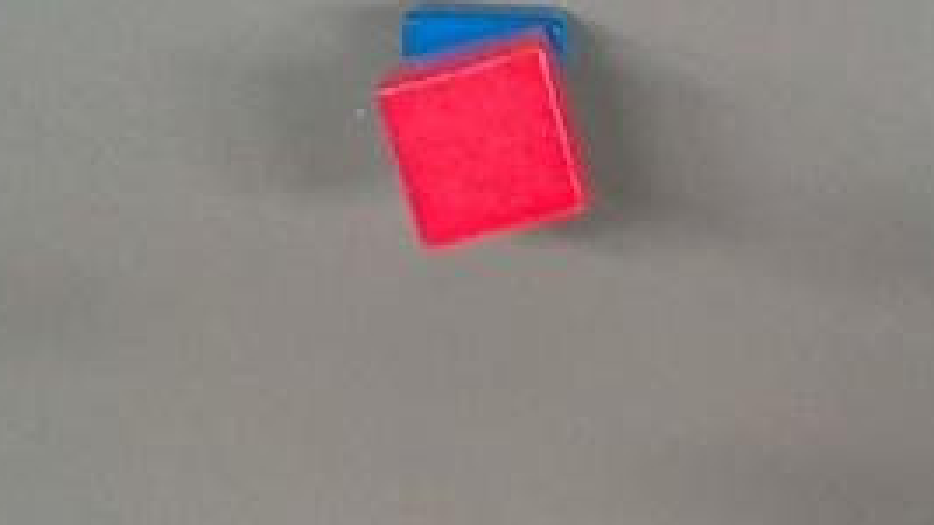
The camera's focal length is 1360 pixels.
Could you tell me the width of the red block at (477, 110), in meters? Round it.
0.05
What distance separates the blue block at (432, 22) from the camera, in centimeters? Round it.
42
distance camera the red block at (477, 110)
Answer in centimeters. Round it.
39
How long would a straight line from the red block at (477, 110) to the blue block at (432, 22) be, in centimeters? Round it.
5
